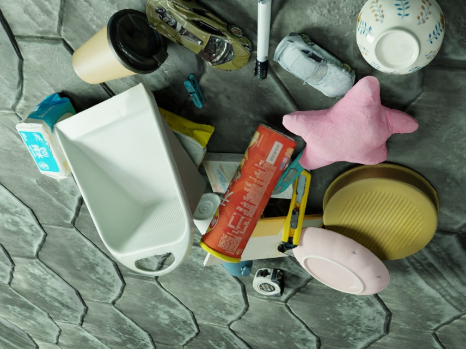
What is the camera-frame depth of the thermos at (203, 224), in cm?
97.5
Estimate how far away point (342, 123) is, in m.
0.705
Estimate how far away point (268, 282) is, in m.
1.076
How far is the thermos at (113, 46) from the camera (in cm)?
73.1
